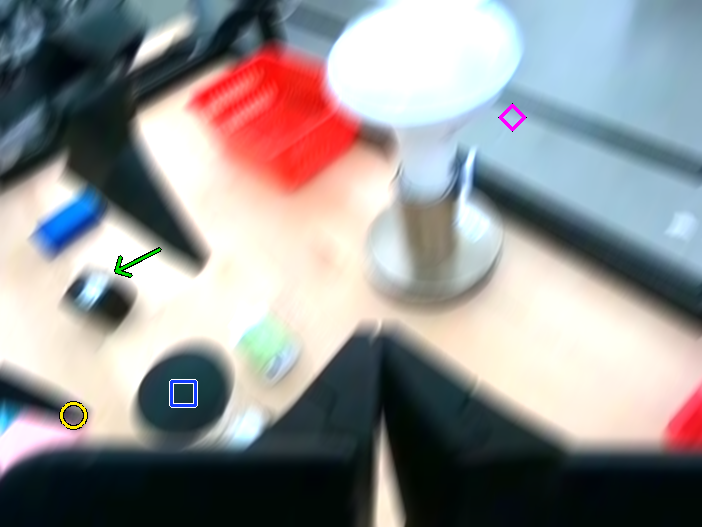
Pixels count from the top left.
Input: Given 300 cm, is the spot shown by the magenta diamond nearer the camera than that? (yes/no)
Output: yes
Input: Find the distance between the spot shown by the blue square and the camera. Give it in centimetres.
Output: 22
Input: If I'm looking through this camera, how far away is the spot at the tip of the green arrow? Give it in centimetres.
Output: 41
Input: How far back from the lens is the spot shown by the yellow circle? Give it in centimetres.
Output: 15
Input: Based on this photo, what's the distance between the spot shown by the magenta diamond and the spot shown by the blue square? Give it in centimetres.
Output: 175
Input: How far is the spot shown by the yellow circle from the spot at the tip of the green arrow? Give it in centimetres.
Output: 29
